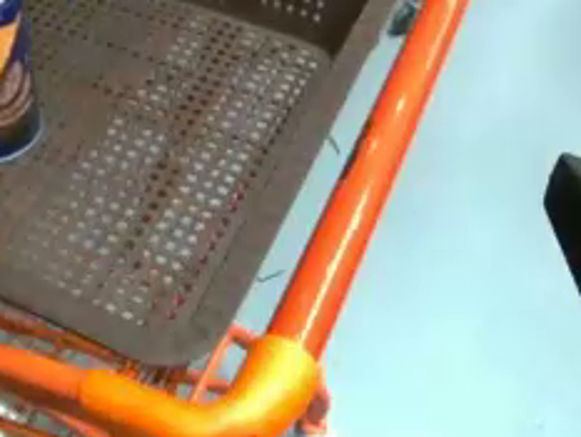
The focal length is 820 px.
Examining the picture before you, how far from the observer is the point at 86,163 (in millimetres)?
509

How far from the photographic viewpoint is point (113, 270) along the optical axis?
46.7 centimetres

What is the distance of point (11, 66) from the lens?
17.88 inches

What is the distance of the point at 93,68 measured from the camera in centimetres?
55.3

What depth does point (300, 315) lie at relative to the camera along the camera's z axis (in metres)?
0.344

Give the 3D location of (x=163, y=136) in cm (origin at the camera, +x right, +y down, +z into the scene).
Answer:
(-8.5, -5.4, 53.0)

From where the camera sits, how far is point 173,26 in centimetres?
58.6

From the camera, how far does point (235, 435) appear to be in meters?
0.312

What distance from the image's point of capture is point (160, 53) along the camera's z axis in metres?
0.570

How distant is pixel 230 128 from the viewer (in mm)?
540
